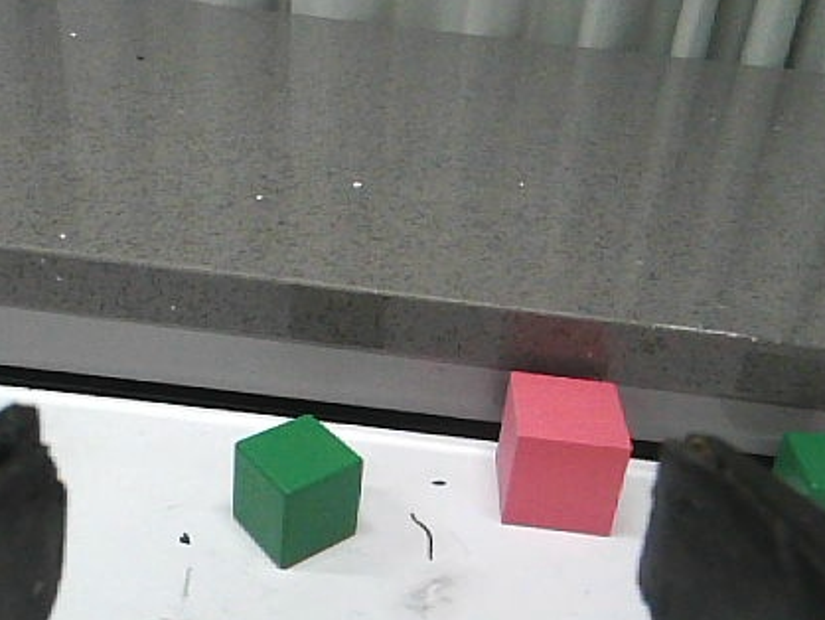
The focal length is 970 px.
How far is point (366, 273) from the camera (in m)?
0.570
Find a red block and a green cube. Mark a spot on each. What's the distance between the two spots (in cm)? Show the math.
Red block: at (563, 453), depth ~ 50.5 cm
Green cube: at (297, 476), depth ~ 47.4 cm
Offset across the image ~ 13.7 cm
Depth offset = 50.5 - 47.4 = 3.1 cm
Distance = sqrt(offset across the image**2 + depth offset**2) = sqrt(13.7**2 + 3.1**2) = 14.0 cm
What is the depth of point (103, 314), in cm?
57.8
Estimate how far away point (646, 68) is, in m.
1.070
